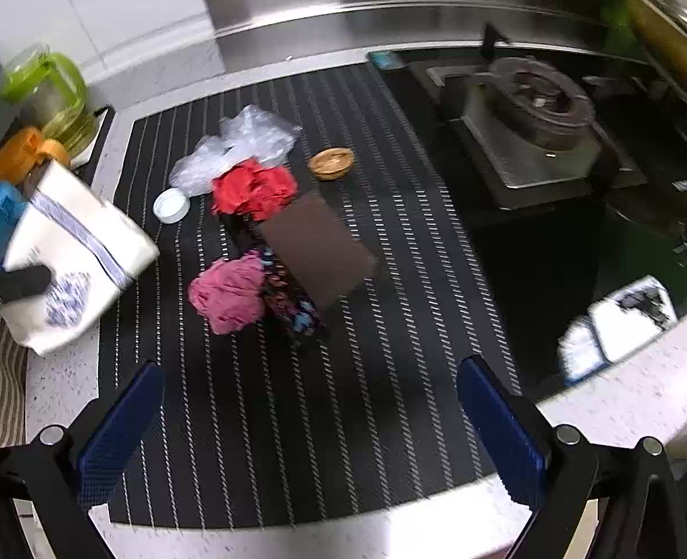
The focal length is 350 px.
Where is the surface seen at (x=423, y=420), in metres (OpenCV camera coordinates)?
(0.052, 0.090, 0.210)

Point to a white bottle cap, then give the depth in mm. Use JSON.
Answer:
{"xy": [170, 205], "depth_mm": 275}

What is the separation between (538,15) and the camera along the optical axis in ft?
1.191

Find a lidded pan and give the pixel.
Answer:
(686, 63)

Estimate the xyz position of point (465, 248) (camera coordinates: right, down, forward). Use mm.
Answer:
(93, -22, 258)

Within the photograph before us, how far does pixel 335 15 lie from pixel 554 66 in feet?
1.044

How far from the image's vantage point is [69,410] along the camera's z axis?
21.0 cm

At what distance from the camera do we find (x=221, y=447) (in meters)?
0.204

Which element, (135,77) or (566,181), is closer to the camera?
(566,181)

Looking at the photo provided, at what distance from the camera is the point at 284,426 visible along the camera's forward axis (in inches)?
8.30

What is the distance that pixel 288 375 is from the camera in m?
0.225

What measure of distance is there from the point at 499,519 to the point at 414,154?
11.79 inches

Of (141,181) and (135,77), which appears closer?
(141,181)

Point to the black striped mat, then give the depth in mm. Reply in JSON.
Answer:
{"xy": [365, 407], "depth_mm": 215}

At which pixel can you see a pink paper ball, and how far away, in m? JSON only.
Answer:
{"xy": [230, 292], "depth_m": 0.206}

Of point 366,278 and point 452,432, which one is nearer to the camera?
point 452,432

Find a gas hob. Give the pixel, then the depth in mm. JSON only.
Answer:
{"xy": [537, 115], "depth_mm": 265}

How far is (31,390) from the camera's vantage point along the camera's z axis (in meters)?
0.215

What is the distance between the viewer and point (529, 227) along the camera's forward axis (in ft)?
0.853

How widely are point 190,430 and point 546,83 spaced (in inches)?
17.74

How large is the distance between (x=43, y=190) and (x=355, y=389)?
219mm

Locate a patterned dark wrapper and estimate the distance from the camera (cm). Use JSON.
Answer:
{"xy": [291, 304], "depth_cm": 22.1}

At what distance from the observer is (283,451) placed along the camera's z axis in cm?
20.4
